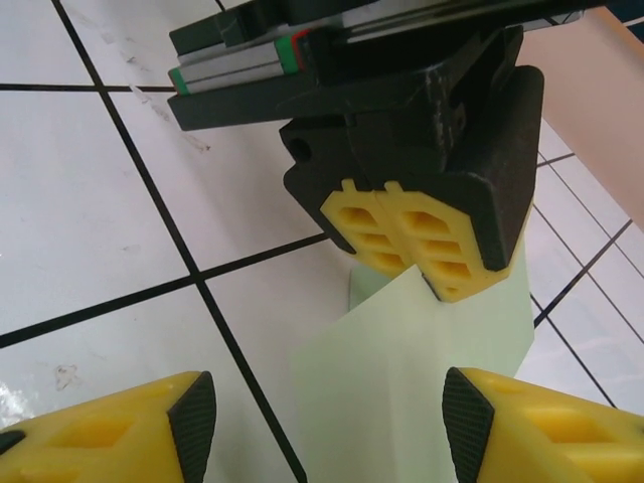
Question: Find which of the spot at pixel (379,100) and the spot at pixel (533,280) lies farther from the camera.
Answer: the spot at pixel (533,280)

Question: Find which of the spot at pixel (76,380) and the spot at pixel (227,14) lies farther from the camera.
Answer: the spot at pixel (76,380)

Question: Find which of the spot at pixel (54,256) and the spot at pixel (557,405) lies farther from the camera.
Answer: the spot at pixel (54,256)

Question: How far away does the spot at pixel (223,424) sit from the point where this was shot in inches?
Answer: approximately 5.1 in

Question: How far from the spot at pixel (227,14) is the spot at pixel (557,405) in inches?
Answer: approximately 3.7 in

